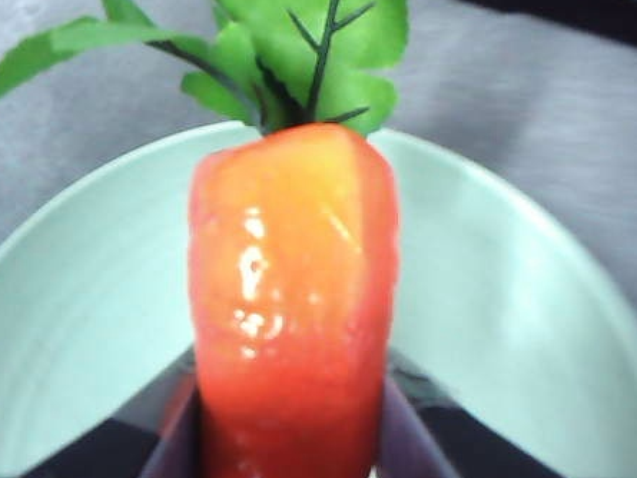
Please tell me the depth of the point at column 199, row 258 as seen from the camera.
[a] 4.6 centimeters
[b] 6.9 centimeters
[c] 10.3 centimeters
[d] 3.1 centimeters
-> c
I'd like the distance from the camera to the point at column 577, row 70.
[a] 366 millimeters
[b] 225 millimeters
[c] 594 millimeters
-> b
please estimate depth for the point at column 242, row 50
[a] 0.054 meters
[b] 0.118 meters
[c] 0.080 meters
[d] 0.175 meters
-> b
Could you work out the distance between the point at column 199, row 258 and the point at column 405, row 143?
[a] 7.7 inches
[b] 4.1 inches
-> b
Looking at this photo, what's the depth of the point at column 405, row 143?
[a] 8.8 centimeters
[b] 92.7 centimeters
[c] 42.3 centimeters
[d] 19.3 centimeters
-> d
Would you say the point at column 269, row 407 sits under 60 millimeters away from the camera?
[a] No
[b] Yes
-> a
